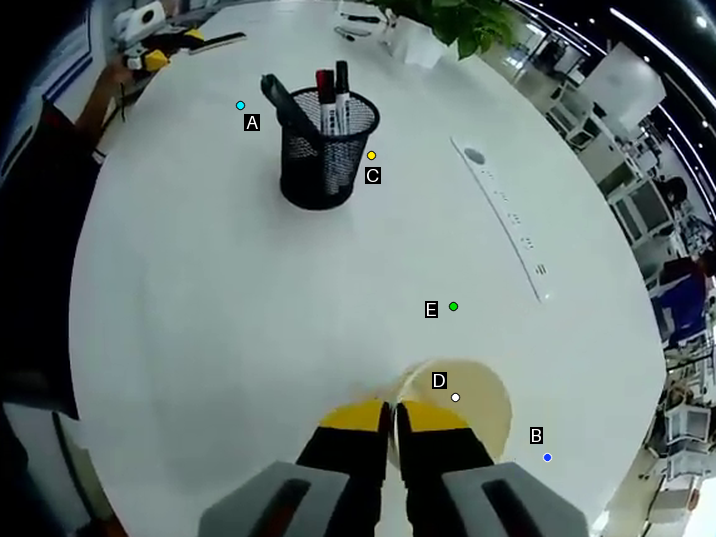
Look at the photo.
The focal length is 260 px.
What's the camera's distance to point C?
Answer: It's about 12.6 inches away.
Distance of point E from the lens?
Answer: 10.0 inches or so.
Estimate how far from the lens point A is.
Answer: Somewhere near 12.7 inches.
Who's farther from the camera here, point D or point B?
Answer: point B
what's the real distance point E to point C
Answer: ~8.3 inches
